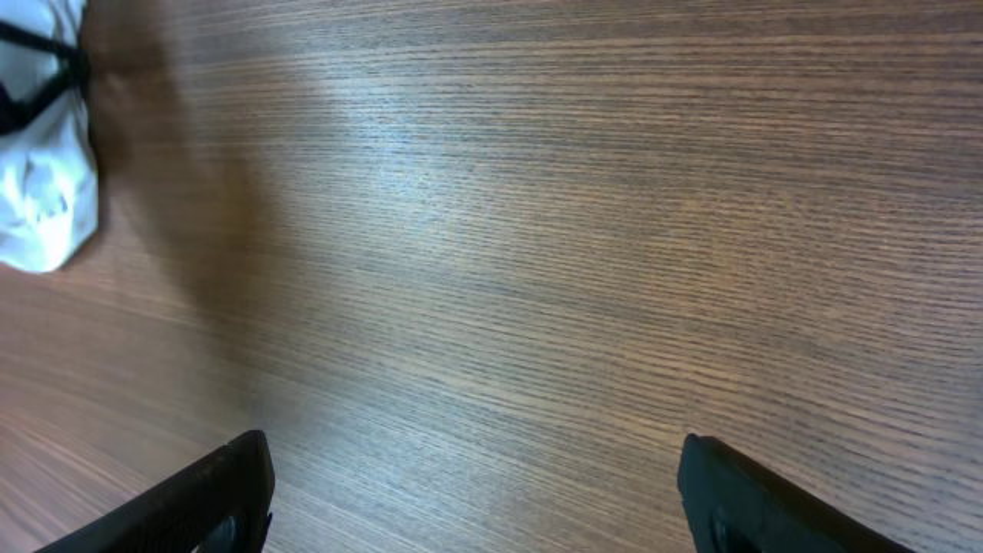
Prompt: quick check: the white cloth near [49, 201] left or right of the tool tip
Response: Left.

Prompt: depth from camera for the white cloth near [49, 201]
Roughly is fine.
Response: 32 cm.

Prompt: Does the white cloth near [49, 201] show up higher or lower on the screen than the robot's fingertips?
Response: Higher.

